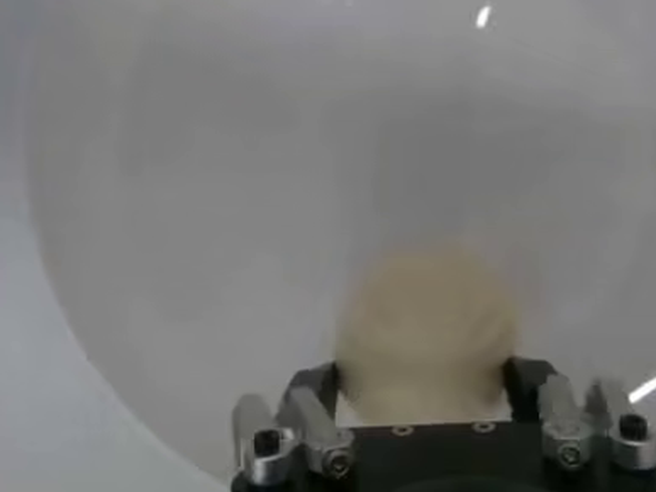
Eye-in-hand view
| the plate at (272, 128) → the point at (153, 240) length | 6.8 cm |
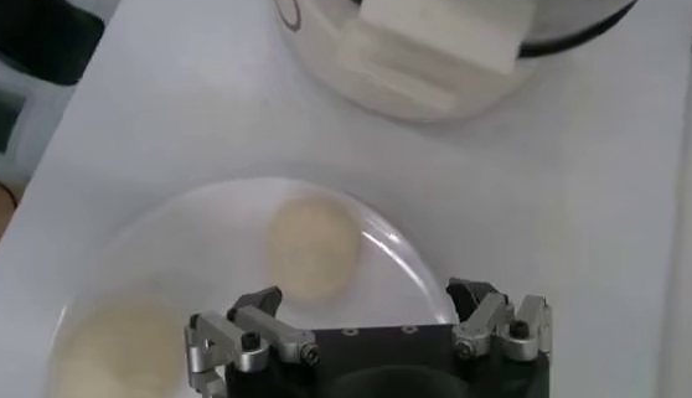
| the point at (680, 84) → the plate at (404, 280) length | 39.2 cm |
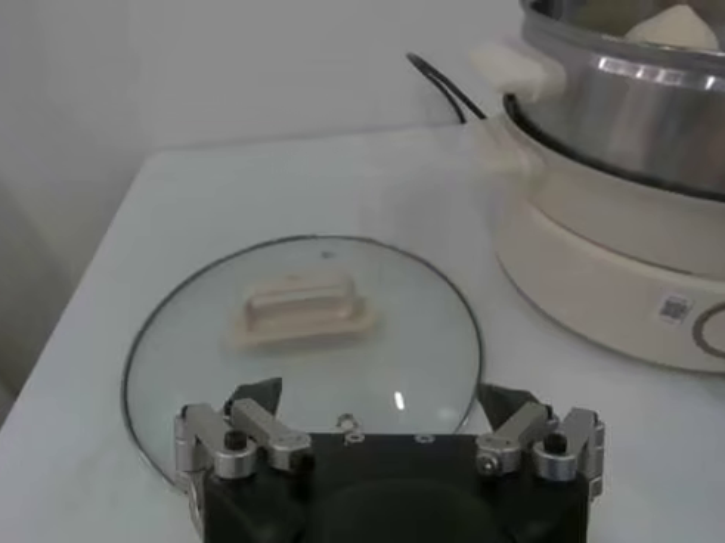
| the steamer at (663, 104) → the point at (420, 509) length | 25.1 cm |
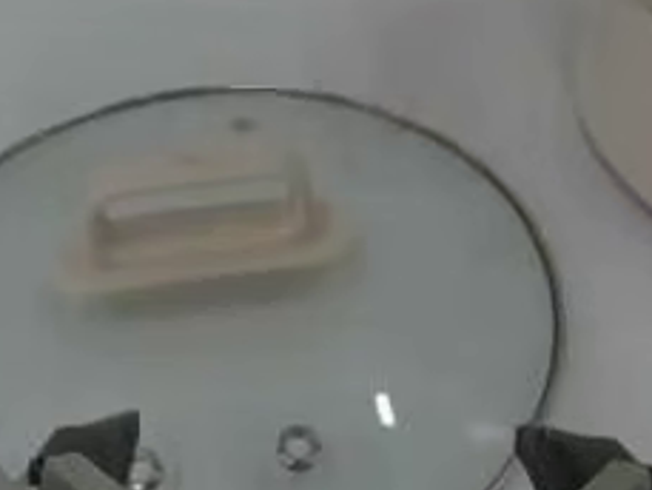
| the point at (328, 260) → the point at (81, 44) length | 24.6 cm |
